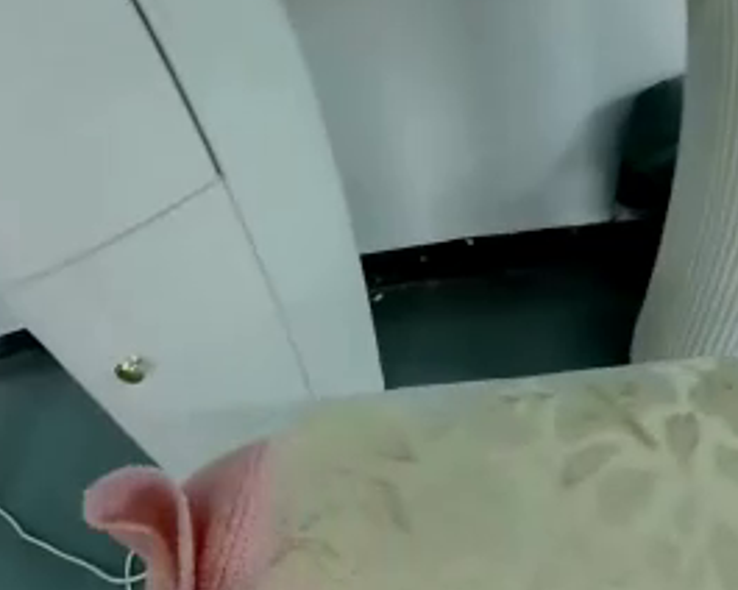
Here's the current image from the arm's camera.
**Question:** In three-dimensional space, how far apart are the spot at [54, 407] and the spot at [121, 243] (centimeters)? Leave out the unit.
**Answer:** 82.2

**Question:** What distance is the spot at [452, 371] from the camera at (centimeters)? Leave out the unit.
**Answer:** 76.0

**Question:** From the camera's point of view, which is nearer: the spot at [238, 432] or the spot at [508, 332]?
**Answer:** spot at [238, 432]

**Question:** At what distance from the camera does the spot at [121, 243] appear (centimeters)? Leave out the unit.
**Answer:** 25.5

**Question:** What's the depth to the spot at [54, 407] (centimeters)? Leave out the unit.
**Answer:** 77.4

